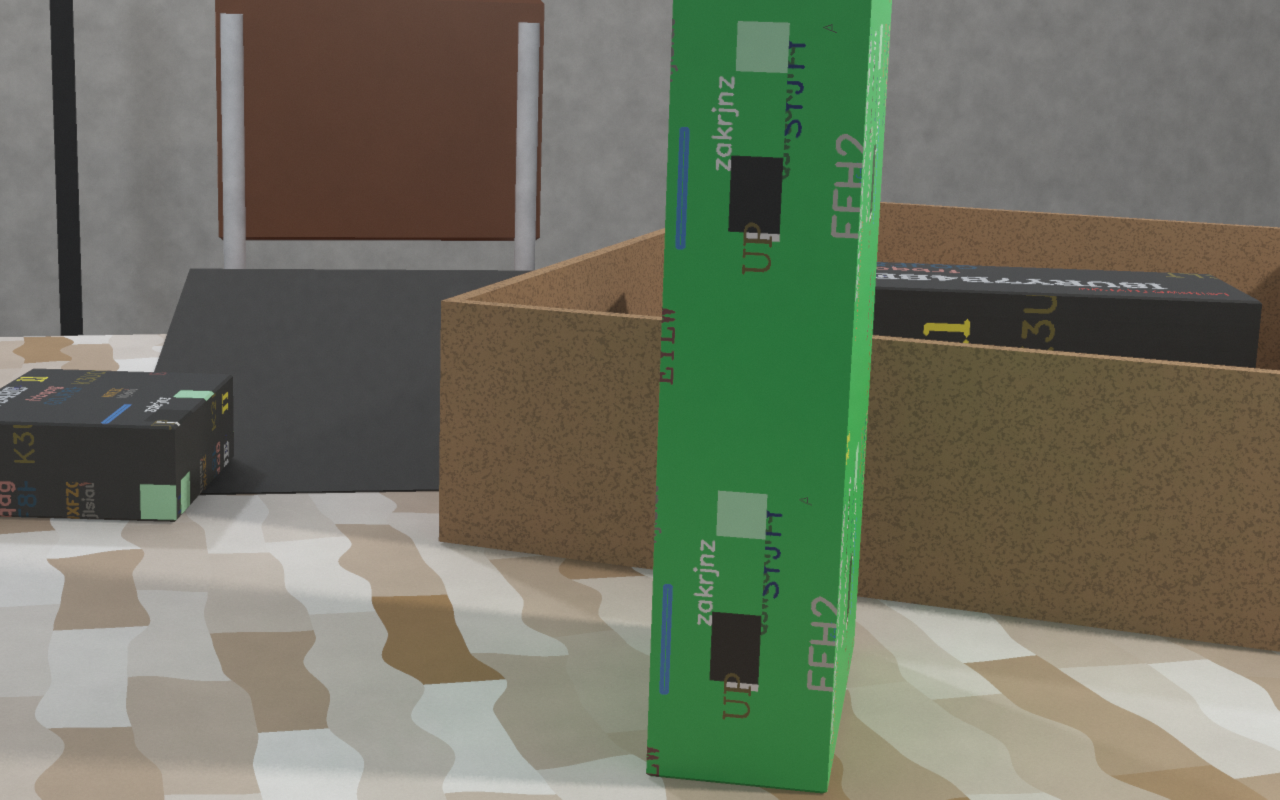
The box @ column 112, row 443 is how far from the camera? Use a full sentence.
The depth of the box @ column 112, row 443 is 0.578 metres.
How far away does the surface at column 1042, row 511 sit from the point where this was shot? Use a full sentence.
The distance between the camera and the surface at column 1042, row 511 comes out to 0.510 metres.
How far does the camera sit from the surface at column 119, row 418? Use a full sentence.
From the viewpoint of this photo, the surface at column 119, row 418 is 0.586 metres away.
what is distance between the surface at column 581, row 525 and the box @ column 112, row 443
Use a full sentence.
The box @ column 112, row 443 lies at a distance from the surface at column 581, row 525 of about 0.150 metres.
